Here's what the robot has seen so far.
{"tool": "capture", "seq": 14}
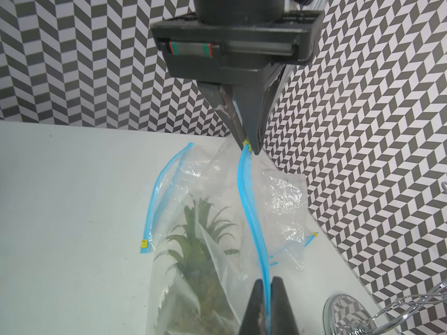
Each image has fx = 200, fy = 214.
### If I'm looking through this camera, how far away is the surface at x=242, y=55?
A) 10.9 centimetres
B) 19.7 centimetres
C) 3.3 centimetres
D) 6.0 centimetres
A)

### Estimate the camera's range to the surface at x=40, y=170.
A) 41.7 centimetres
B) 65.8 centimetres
A)

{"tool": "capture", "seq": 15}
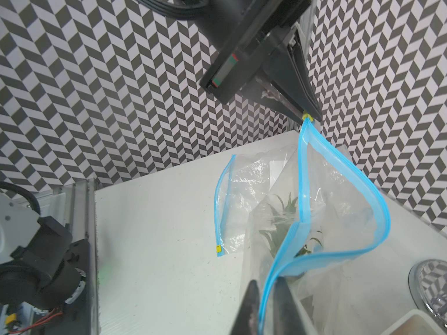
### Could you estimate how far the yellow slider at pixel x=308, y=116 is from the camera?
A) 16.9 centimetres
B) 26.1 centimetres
A)

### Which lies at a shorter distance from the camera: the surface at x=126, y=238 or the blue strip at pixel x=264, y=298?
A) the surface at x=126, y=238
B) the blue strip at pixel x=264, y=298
B)

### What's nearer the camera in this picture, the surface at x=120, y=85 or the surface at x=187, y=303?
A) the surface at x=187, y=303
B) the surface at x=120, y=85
A)

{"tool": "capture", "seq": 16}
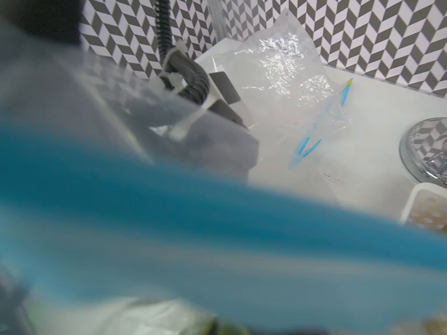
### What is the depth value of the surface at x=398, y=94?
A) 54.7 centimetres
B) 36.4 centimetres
B)

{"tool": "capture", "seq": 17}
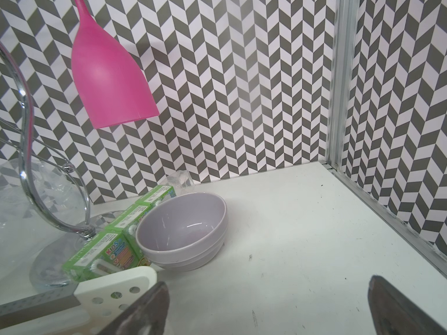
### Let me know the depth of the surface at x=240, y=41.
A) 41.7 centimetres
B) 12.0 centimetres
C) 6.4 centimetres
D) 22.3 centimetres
A)

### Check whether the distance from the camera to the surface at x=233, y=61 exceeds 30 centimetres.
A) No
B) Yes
B)

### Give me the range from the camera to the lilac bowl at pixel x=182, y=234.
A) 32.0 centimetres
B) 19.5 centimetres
A)

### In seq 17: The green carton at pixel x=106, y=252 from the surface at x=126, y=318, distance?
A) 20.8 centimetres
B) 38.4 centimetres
A)

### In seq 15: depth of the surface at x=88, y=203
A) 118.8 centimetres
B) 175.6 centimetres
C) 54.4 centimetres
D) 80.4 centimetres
C)

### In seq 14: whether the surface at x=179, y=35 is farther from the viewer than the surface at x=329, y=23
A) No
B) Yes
A)

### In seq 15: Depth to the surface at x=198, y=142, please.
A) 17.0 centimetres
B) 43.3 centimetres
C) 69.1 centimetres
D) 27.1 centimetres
C)

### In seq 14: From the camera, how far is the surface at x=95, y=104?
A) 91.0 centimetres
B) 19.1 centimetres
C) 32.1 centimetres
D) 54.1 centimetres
D)

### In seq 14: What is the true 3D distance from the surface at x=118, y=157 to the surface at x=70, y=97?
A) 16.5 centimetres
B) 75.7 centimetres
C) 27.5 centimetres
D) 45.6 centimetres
A)

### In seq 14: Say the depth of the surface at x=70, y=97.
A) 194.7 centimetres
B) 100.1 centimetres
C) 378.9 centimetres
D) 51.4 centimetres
D)

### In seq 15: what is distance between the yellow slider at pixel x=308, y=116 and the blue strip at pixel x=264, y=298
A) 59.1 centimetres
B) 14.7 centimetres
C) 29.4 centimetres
B)

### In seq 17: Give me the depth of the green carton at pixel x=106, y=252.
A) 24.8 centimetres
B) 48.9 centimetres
A)

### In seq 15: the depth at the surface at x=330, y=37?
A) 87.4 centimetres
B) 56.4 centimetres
B)

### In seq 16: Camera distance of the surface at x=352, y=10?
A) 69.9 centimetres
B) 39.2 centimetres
B)

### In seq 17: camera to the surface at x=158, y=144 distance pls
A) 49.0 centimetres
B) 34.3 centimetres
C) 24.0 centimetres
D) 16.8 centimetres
A)

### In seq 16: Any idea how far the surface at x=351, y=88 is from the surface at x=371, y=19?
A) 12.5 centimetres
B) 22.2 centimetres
A)

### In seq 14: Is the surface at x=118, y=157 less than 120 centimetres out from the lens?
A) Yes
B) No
A)

